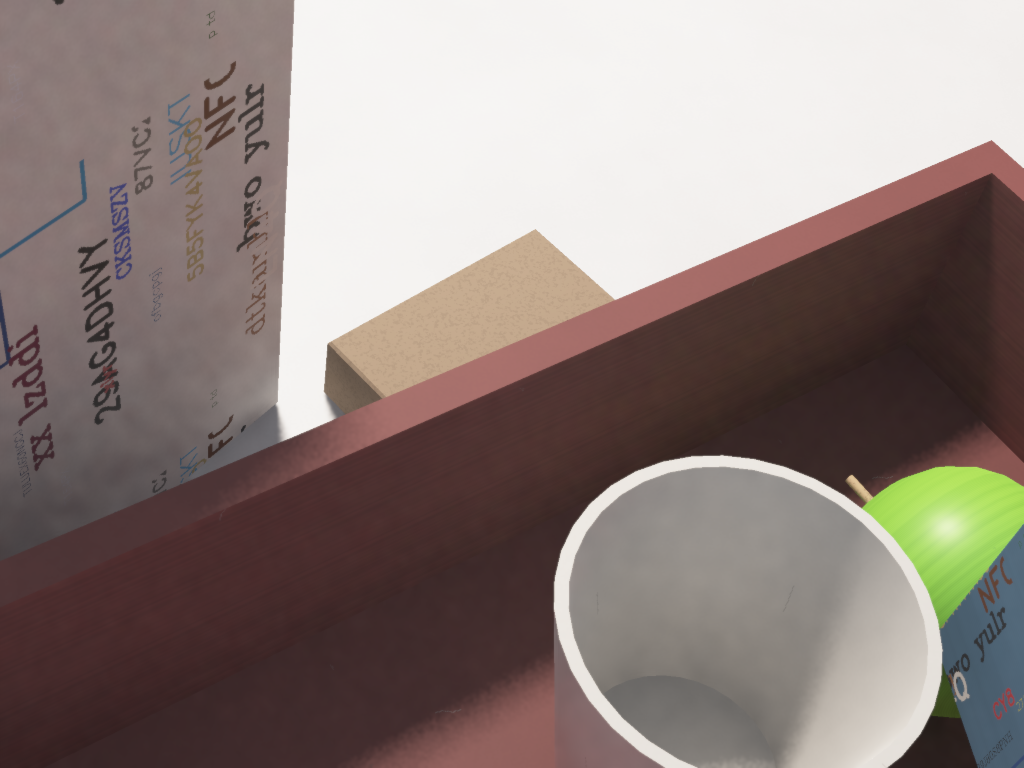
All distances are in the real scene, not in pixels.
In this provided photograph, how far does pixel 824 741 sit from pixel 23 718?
17.9cm

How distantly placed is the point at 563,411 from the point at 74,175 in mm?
134

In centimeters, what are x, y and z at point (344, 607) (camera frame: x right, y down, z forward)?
(-4.2, 5.5, 39.7)

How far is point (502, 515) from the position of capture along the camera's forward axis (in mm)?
412

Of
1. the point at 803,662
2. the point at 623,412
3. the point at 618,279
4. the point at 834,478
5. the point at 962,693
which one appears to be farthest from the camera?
the point at 618,279

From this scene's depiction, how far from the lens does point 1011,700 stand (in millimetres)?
330

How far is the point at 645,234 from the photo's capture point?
0.510 metres

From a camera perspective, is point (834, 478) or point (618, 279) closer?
point (834, 478)

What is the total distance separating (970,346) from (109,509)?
0.813 feet

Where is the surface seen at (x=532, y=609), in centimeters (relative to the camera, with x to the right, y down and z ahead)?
(0.5, 5.8, 41.2)

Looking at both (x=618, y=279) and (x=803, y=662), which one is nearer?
(x=803, y=662)

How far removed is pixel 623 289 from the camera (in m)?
0.493

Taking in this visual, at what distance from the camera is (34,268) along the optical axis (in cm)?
31.8

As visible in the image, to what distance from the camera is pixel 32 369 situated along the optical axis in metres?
0.337

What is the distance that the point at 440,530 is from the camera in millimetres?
398

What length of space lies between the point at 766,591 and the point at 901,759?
64 millimetres

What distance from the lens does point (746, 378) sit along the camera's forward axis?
0.439m

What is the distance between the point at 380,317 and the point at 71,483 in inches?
4.04

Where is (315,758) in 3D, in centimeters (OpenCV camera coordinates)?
(-4.6, 8.8, 37.8)

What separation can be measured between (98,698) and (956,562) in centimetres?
19.7

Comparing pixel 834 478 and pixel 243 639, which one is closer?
pixel 243 639

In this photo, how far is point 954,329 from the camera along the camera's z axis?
1.544 feet

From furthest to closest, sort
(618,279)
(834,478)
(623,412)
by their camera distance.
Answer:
1. (618,279)
2. (834,478)
3. (623,412)
